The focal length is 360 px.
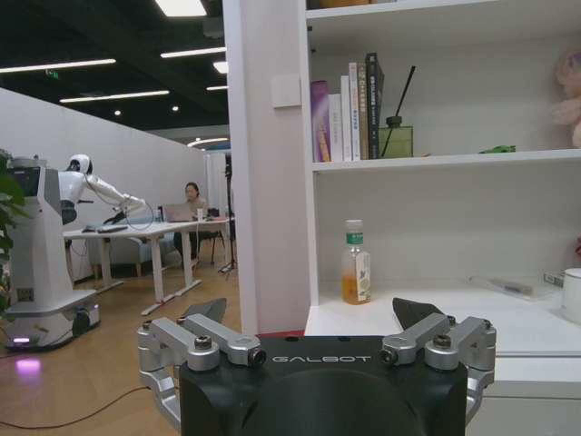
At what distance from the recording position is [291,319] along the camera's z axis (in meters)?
1.135

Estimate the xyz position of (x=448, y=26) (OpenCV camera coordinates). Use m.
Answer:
(0.389, -0.489, 0.881)

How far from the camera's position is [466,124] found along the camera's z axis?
101.9 centimetres

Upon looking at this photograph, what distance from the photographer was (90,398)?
6.170 feet

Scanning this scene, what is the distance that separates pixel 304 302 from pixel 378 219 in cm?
34.3

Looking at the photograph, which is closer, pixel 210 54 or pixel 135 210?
pixel 135 210

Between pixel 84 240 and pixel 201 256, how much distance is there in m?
1.859

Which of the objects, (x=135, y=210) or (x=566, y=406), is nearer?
(x=566, y=406)

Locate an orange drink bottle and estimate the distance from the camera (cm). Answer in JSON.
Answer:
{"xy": [354, 263], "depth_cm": 85.6}

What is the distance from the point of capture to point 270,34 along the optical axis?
1068 mm

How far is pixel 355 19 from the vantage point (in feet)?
2.705

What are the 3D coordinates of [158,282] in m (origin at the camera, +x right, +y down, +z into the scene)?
(-1.256, 0.560, 3.350)

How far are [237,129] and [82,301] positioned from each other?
2.354 metres

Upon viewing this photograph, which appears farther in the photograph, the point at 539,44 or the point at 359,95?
the point at 539,44

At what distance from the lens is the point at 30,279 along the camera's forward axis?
2456 mm

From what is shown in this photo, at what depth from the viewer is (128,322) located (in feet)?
9.735

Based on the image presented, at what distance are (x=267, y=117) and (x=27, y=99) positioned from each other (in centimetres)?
381.7

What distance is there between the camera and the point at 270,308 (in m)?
1.142
